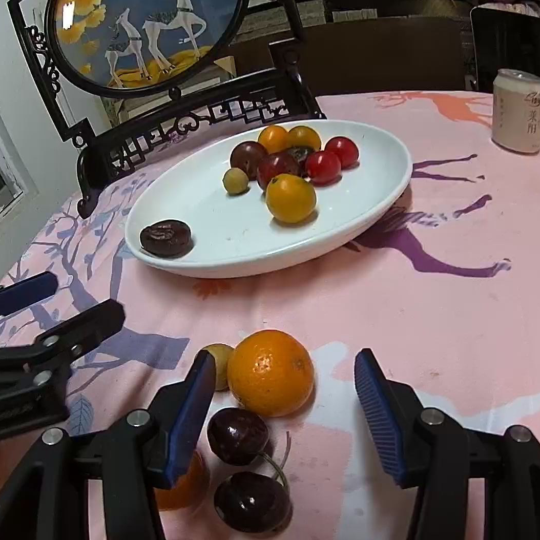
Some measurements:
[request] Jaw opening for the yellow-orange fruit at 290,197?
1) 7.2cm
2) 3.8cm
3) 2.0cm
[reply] 2
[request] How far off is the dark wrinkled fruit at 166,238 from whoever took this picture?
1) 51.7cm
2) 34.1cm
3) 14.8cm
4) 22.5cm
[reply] 4
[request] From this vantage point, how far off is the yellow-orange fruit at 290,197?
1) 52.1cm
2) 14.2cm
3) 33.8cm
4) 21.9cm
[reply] 4
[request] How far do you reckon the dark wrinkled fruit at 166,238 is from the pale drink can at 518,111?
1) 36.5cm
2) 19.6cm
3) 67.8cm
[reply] 1
